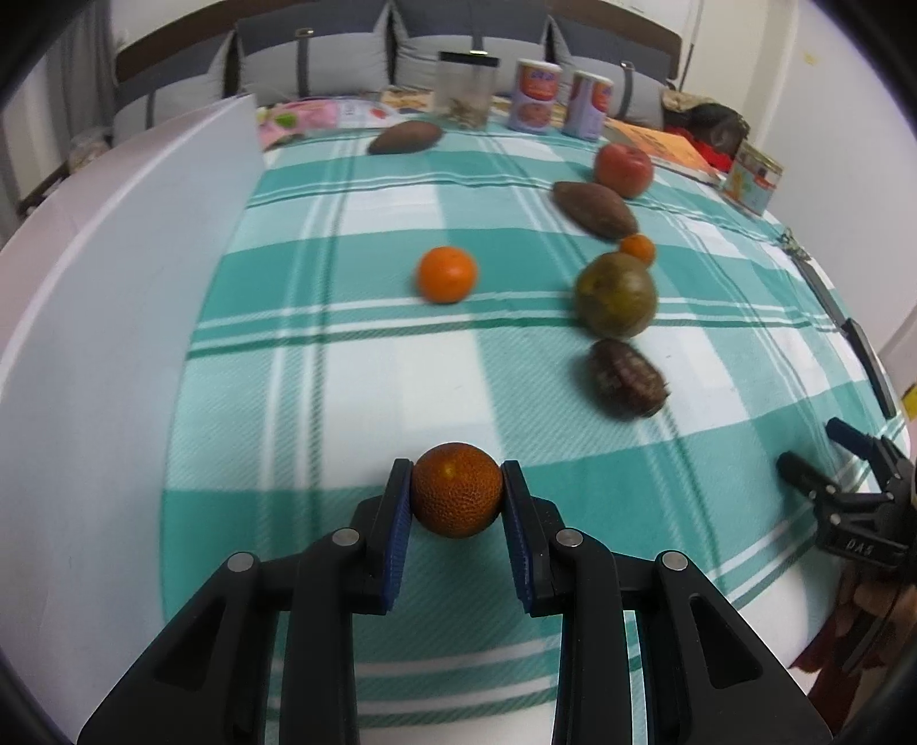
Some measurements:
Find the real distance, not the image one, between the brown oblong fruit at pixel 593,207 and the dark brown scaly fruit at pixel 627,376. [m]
I'd say 0.169 m.
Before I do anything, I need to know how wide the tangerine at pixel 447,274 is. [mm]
Approximately 34 mm.
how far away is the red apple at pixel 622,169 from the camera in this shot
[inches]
It's 11.2 in away.
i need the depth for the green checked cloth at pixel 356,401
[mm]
Its depth is about 155 mm.
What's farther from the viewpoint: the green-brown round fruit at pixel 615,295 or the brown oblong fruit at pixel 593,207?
That would be the brown oblong fruit.
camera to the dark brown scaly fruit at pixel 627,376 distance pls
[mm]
Depth: 142 mm.
